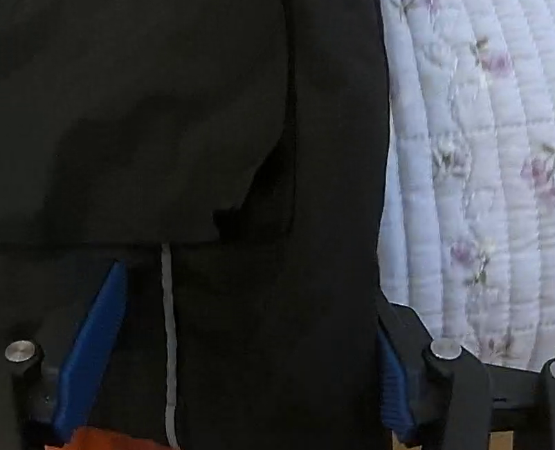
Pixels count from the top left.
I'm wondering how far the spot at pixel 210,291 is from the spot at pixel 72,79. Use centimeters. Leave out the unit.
9
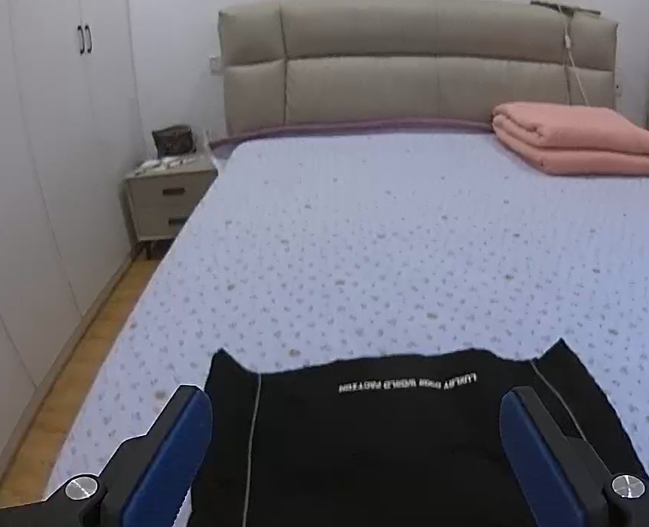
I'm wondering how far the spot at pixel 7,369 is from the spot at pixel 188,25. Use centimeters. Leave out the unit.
179
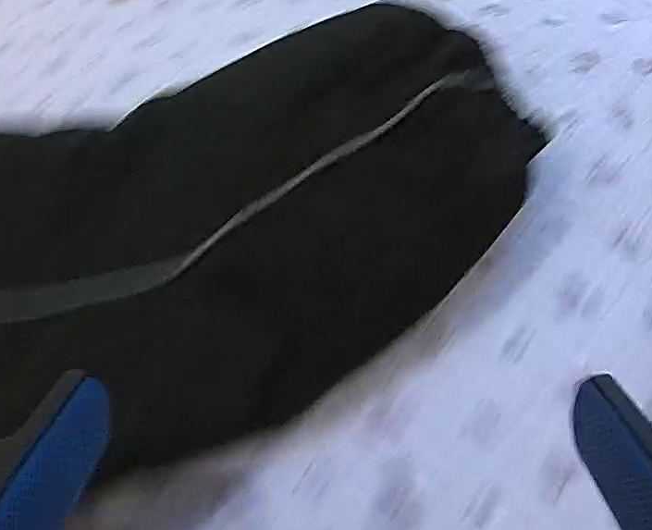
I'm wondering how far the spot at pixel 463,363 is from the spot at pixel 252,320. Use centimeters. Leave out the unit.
8
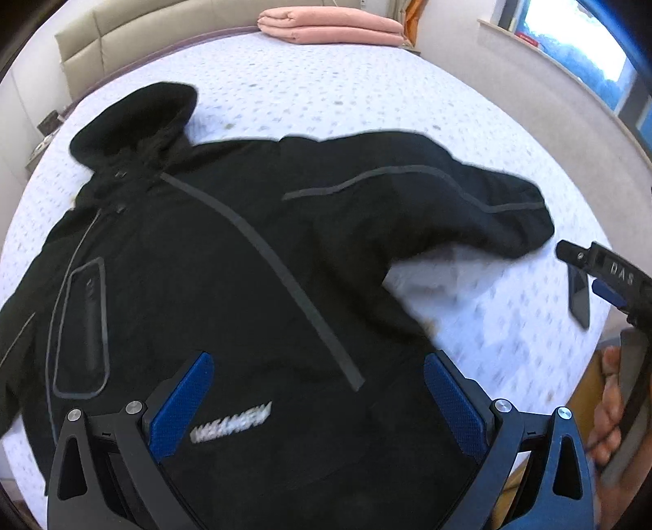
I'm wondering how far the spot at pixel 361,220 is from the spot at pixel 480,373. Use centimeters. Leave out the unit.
20
